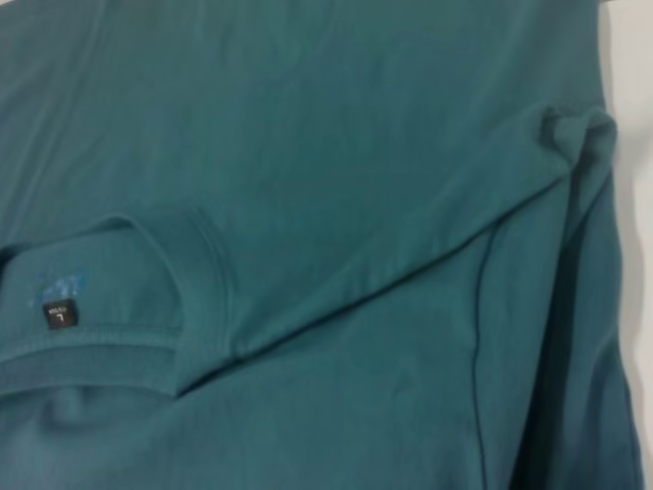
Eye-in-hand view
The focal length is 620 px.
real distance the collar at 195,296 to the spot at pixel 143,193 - 8.8 cm
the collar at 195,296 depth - 30.6 cm
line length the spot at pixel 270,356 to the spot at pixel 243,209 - 8.6 cm
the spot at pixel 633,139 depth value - 25.1 cm
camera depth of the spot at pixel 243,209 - 32.0 cm
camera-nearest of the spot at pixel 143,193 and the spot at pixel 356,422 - The spot at pixel 356,422
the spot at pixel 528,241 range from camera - 23.9 cm
